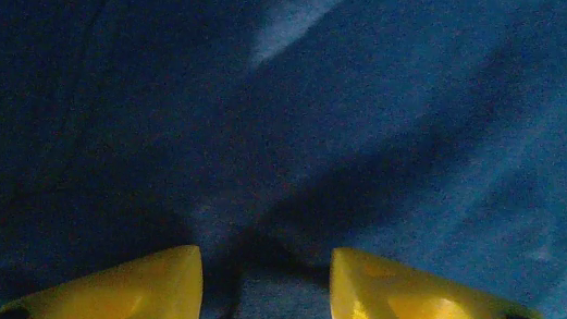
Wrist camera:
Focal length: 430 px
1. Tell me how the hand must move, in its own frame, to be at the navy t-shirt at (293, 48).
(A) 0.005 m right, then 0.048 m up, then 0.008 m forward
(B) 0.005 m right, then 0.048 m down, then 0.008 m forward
A
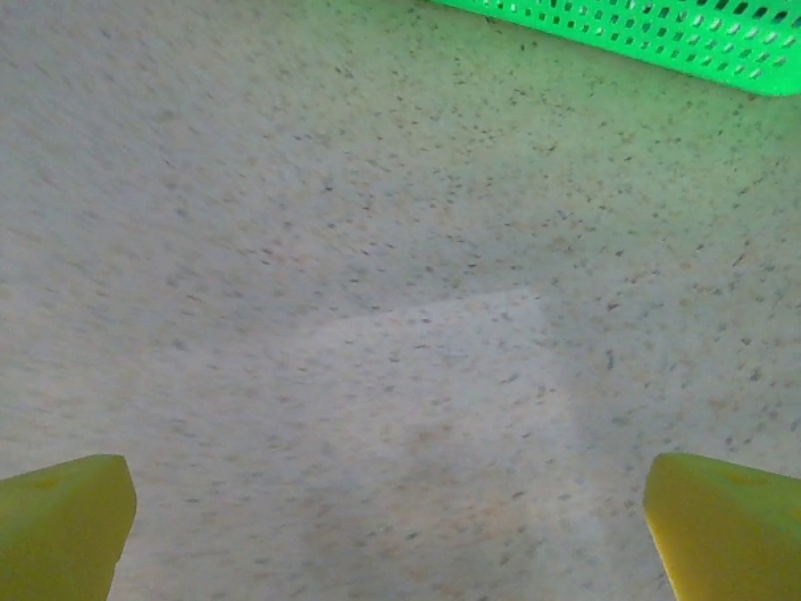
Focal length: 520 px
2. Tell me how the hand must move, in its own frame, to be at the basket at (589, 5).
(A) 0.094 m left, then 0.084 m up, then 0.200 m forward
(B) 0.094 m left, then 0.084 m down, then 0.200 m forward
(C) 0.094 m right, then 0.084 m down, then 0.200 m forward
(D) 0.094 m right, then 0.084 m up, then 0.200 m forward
D
